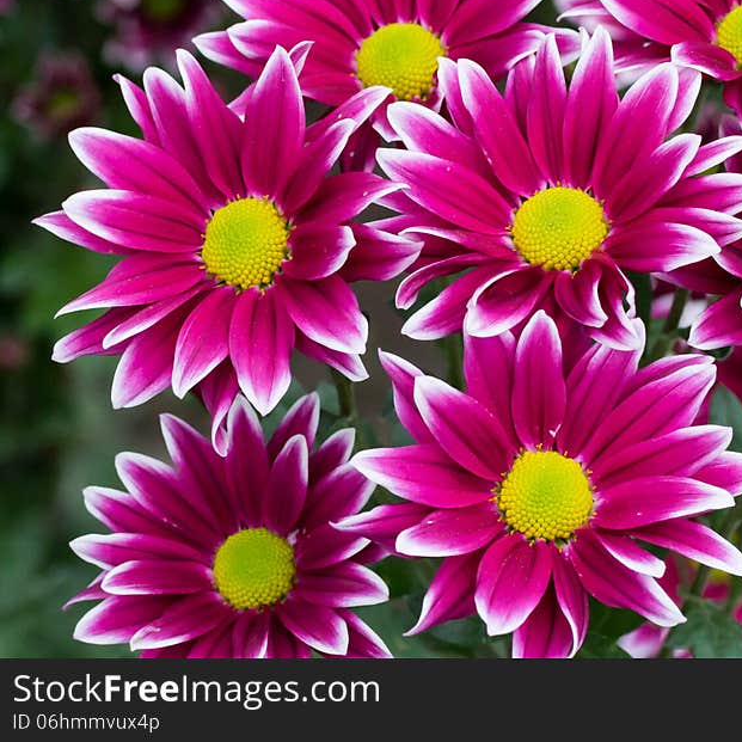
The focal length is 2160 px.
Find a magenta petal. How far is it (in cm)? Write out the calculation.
Position in the image: (423, 476)
Edge pixels: (351, 458), (491, 494)
Apparent size = sqrt((491 - 351)**2 + (494 - 458)**2) = 145 px
Real size ~ 2.4 cm
Distance = focal length * real size / apparent size = 2160 * 2.4 / 145 = 35.8 cm
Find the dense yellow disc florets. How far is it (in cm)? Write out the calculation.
Position in the image: (545, 496)
Edge pixels: (498, 486), (592, 504)
Apparent size = sqrt((592 - 498)**2 + (504 - 486)**2) = 96 px
Real size ~ 1.6 cm
Distance = focal length * real size / apparent size = 2160 * 1.6 / 96 = 36.0 cm
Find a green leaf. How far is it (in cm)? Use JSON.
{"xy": [709, 631], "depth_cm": 39.6}
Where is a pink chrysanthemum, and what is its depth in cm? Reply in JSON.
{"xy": [555, 485], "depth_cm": 35.8}
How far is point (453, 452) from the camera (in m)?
0.357
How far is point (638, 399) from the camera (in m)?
0.360
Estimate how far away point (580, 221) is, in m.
0.363
